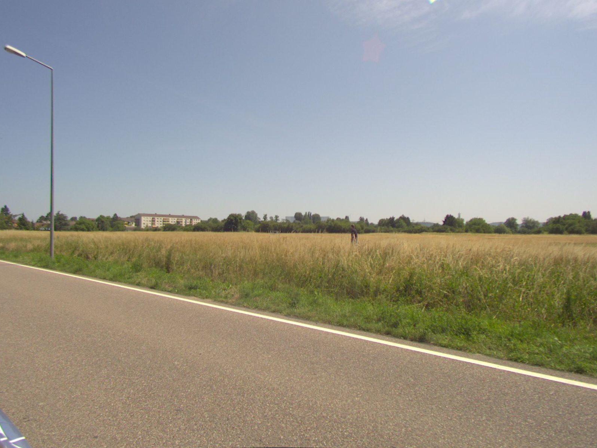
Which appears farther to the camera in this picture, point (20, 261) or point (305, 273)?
point (20, 261)

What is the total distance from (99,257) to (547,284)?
15.0m

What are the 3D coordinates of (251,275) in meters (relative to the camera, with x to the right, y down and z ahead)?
(-1.23, 1.29, 9.62)

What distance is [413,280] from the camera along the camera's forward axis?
22.7 feet

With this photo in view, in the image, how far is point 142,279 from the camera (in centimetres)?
1049

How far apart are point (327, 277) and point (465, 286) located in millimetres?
2693

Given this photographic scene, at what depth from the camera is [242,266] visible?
9706mm

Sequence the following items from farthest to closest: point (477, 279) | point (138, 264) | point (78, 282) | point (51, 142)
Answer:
point (51, 142) > point (138, 264) > point (78, 282) > point (477, 279)

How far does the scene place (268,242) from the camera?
13.1 meters

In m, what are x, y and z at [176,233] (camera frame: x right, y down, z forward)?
(-5.17, 0.40, 15.54)

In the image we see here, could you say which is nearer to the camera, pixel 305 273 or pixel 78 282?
pixel 305 273

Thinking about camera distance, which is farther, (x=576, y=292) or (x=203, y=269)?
(x=203, y=269)

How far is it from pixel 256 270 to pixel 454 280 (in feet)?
15.5

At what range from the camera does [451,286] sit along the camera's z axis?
6.48 metres

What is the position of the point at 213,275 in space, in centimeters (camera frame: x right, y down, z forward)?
(-231, 137, 1003)

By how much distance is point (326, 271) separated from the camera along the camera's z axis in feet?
28.4

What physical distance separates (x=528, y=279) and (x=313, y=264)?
4.63 m

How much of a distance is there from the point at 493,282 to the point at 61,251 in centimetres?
1985

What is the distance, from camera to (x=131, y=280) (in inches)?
394

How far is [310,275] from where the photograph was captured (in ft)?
27.8

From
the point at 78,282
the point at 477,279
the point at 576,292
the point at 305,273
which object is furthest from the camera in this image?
the point at 78,282

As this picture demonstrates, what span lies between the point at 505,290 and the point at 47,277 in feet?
40.6

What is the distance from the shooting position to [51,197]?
1573 cm
